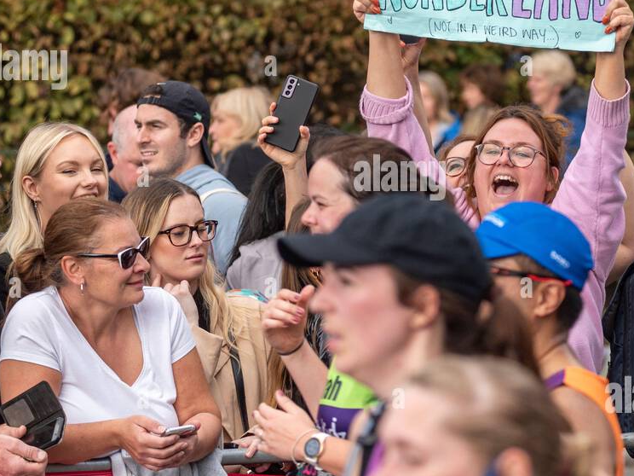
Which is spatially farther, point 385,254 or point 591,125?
point 591,125

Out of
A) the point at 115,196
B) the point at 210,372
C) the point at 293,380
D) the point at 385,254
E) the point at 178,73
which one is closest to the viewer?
the point at 385,254

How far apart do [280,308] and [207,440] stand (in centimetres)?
120

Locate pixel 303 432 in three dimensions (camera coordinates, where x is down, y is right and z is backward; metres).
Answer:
(0.47, -0.03, -7.39)

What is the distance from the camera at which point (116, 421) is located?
896 cm

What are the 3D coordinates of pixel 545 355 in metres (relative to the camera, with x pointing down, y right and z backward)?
(0.26, 0.51, -6.81)

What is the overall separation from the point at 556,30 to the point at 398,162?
168cm

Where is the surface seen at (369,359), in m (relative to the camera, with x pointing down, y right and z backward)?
(0.24, 0.10, -6.15)

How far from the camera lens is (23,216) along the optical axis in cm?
1167

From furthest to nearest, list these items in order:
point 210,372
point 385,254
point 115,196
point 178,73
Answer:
point 178,73 → point 115,196 → point 210,372 → point 385,254

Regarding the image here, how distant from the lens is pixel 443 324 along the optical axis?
622 cm

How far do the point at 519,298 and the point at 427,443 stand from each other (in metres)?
1.62

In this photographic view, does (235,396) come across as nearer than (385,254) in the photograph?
No

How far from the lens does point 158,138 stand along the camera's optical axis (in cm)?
1391

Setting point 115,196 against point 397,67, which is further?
point 115,196

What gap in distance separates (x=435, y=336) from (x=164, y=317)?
356 cm

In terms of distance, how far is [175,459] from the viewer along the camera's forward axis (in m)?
8.96

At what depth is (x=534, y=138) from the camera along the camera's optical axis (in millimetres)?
10295

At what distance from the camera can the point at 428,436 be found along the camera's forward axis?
517 cm

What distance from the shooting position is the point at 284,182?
11921mm

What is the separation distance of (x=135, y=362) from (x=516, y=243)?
275 cm

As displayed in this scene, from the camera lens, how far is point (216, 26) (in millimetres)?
23910

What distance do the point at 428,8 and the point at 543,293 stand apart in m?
3.96
